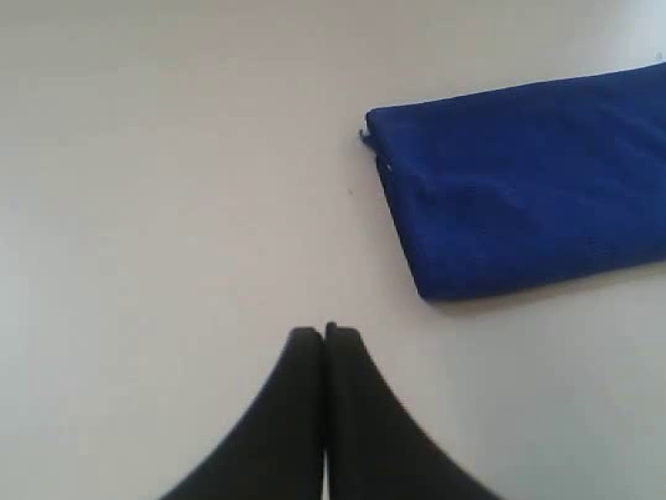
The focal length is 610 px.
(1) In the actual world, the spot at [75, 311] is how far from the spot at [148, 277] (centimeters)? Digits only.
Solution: 5.0
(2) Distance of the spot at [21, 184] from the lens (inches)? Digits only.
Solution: 18.0
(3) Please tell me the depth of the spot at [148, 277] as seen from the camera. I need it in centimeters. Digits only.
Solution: 41.5
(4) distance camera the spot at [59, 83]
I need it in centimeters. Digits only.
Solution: 52.2
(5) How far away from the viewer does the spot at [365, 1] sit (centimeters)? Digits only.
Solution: 59.0
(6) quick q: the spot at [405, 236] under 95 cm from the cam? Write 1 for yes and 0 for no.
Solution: 1
